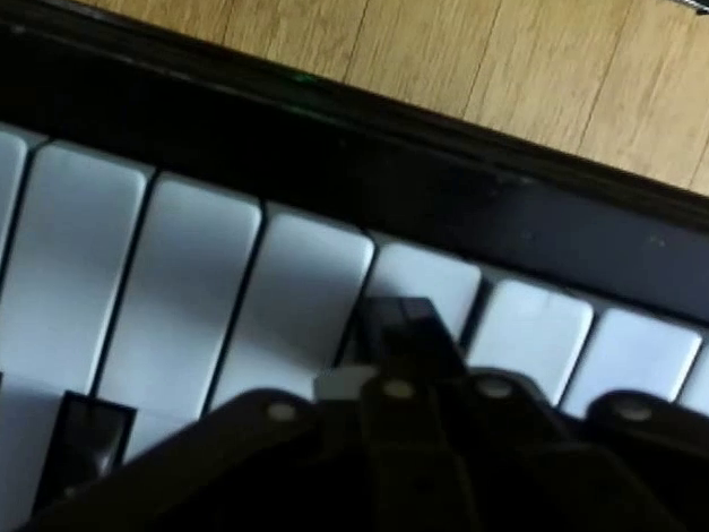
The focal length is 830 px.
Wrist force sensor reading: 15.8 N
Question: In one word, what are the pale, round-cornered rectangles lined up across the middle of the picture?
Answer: Keys

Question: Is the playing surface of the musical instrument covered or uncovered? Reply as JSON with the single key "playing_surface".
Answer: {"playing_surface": "uncovered"}

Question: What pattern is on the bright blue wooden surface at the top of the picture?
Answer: The wooden surface at the top is not blue but light brown, with lines between its planks.

Question: Depth reading at point [649, 285] in cm?
Answer: 19.8 cm.

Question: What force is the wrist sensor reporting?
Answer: The wrist sensor is reporting a force of 15.8 N.

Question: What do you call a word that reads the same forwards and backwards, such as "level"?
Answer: A palindrome

